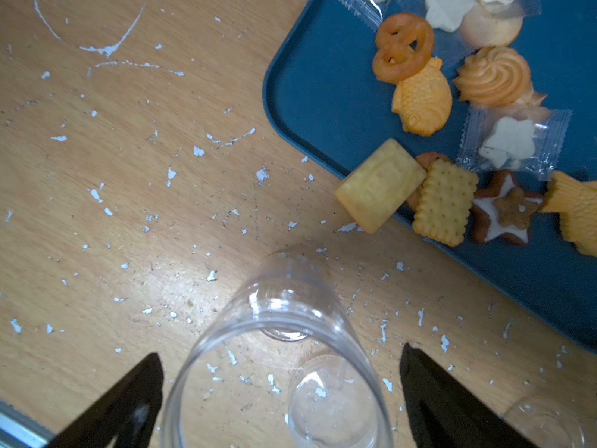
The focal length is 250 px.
Identify whether the end effector should move up or down in the wrist image to point at the blue tray at (324, 96). Up
Up or down from the gripper's aim in the wrist cam: how far to the cookies at (420, 100)? Up: 8.1 centimetres
Does the TCP fall short of the cookies at (420, 100) after 5.1 centimetres along its heading? Yep
Estimate how much forward motion is left before the fingertips draw even with the blue tray at (324, 96). 13.6 centimetres
Estimate the left/right move needed to align the gripper with the cookies at (420, 100). Right: 9.1 centimetres
left or right of the jaws: the blue tray at (324, 96) Right
